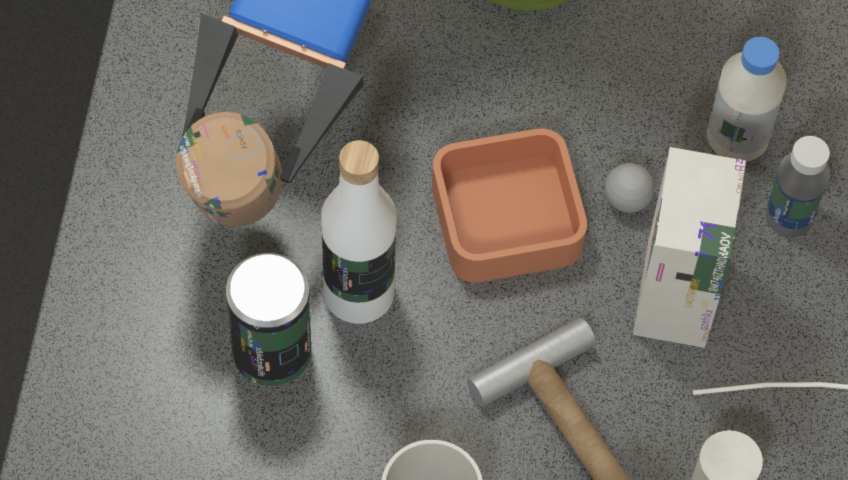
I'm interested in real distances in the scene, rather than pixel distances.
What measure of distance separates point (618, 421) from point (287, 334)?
29.0 cm

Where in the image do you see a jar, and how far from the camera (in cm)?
(229, 169), 190.5 cm

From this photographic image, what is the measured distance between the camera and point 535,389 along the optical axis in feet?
6.561

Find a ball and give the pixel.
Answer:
[629, 188]

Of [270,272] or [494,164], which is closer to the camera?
[270,272]

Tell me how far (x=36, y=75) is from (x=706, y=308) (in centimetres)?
143.8

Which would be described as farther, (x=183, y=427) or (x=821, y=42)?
(x=821, y=42)

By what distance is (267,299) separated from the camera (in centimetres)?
191.5

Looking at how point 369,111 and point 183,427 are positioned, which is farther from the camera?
point 369,111

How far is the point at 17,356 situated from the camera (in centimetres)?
299.1

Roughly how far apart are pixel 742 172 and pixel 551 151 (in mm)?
227

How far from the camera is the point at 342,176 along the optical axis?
6.108ft

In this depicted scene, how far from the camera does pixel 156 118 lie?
6.989 feet

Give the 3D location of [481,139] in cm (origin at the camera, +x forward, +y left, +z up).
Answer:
(208.1, -4.9, 8.6)

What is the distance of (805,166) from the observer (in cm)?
199.5

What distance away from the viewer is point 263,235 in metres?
2.079

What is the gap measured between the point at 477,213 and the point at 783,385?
0.300 meters

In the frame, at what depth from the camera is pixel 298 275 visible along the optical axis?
6.318ft

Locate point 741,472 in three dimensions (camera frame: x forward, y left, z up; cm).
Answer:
(191.4, -25.1, -18.4)
